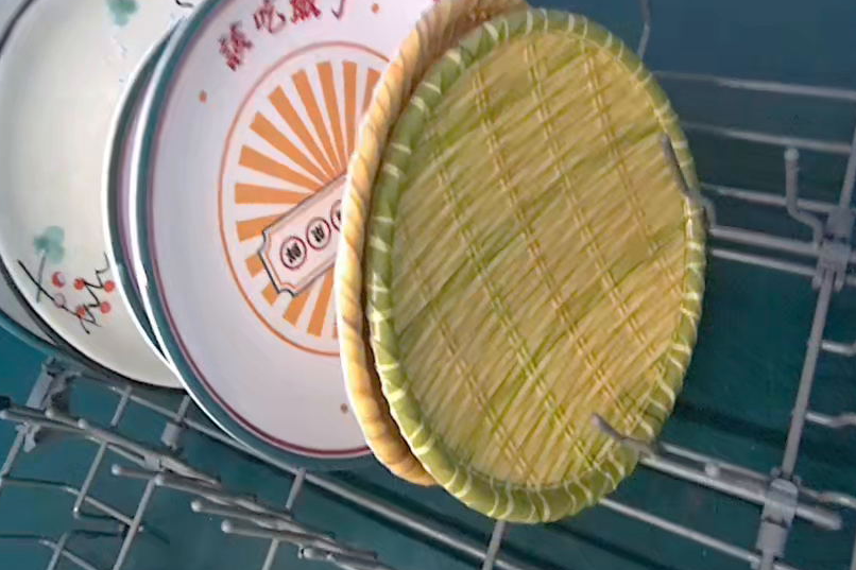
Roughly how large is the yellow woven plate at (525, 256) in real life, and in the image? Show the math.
True span ≈ 17.5 cm
Opposite edges: (492, 19), (578, 513)
Span in the image = sqrt((578 - 492)^2 + (513 - 19)^2) = 501 px
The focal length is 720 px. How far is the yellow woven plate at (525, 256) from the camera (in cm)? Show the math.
Distance = focal length * true span / span in the image = 720 * 17.5 / 501 = 25.1 cm
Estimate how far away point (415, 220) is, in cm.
23.4
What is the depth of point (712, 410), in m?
0.33
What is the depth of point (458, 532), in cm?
35.9
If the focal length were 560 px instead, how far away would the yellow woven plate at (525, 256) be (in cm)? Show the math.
Distance = focal length * true span / span in the image = 560 * 17.5 / 501 = 19.6 cm
